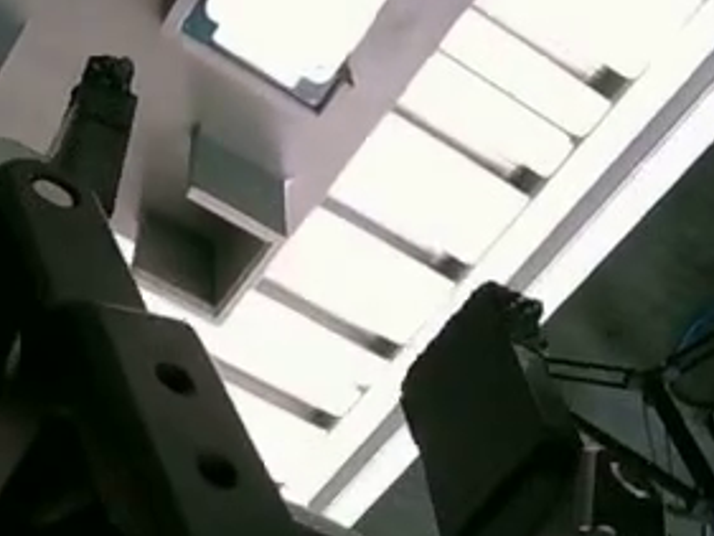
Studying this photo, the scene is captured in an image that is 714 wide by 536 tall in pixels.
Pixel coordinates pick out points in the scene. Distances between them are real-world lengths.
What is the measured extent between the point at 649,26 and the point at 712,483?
0.926 meters

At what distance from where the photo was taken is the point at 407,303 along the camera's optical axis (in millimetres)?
368

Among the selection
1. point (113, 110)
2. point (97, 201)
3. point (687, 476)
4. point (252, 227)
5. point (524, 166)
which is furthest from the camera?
point (687, 476)

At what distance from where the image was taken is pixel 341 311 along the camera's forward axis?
36.8 centimetres

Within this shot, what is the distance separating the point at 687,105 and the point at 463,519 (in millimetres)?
240

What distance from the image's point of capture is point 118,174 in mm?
126

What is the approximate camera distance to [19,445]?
9.0 centimetres

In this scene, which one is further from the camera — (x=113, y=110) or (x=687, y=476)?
(x=687, y=476)

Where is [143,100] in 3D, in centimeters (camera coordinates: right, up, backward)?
(-6.7, 5.2, -31.0)

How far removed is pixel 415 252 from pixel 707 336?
109.5cm

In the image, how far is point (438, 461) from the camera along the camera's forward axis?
14.3cm

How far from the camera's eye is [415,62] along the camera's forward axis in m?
0.314

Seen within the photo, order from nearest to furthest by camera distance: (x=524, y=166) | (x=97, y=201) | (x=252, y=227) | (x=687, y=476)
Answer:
(x=97, y=201)
(x=252, y=227)
(x=524, y=166)
(x=687, y=476)

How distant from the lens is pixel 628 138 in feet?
1.122

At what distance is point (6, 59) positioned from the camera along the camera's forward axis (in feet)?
0.891

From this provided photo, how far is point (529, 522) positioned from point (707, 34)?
24.1cm

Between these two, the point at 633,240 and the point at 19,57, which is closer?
the point at 19,57

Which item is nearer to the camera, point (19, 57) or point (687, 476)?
point (19, 57)

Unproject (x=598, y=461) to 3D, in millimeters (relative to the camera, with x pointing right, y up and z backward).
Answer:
(28, -23, -123)

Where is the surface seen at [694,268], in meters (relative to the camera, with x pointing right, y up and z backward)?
(0.437, -0.001, -1.391)

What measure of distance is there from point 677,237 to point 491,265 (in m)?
1.066

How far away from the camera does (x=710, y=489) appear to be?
44.98 inches

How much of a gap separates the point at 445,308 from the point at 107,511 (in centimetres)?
29.9
